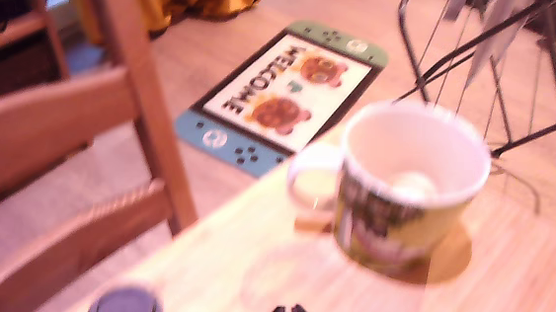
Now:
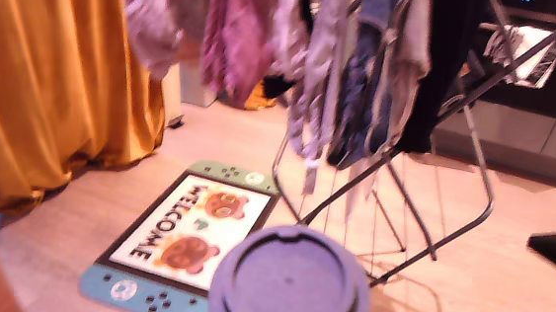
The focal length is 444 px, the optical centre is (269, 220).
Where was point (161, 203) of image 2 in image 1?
[256, 60]
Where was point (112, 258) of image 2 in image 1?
[205, 107]
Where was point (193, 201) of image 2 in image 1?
[288, 63]
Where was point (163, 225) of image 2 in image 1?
[256, 82]
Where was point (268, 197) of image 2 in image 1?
[368, 68]
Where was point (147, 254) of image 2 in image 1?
[239, 108]
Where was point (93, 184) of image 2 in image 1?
[190, 32]
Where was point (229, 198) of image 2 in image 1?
[327, 64]
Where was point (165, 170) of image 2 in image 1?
[263, 26]
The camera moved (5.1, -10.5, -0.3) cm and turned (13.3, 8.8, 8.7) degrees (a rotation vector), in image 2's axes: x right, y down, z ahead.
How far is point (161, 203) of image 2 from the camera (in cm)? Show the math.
Same point in image 1: (256, 60)
Lens distortion: small
Corrected for the turn = (256, 60) rotated by (-13.3, -8.8, -8.7) degrees = (174, 176)
Disparity in y = 176 - 203 = -27 px
Pixels from centre = 176 - 220 = -44 px
Depth = (focal length * move down - pixels from centre * move ahead) / disparity = (444 * (-10.5) - (-44) * (-0.3)) / (-27) = (-4662 - 13.2) / (-27) = -4675.2 / (-27) = 173.2 cm
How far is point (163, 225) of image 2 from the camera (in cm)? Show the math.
Same point in image 1: (256, 82)
Lens distortion: small
Corrected for the turn = (256, 82) rotated by (-13.3, -8.8, -8.7) degrees = (176, 196)
Disparity in y = 196 - 225 = -29 px
Pixels from centre = 196 - 220 = -24 px
Depth = (focal length * move down - pixels from centre * move ahead) / disparity = (444 * (-10.5) - (-24) * (-0.3)) / (-29) = (-4662 - 7.2) / (-29) = -4669.2 / (-29) = 161.0 cm
